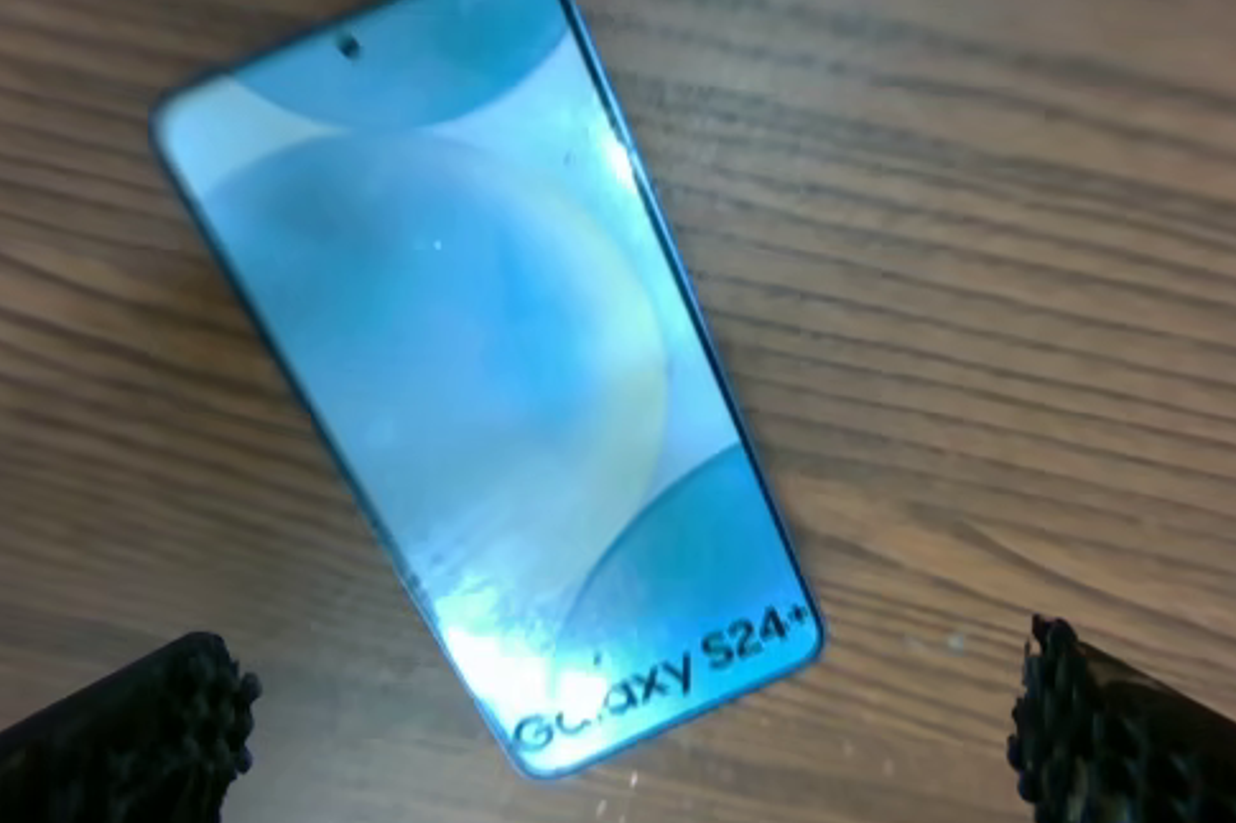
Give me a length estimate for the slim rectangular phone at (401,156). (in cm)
about 15 cm
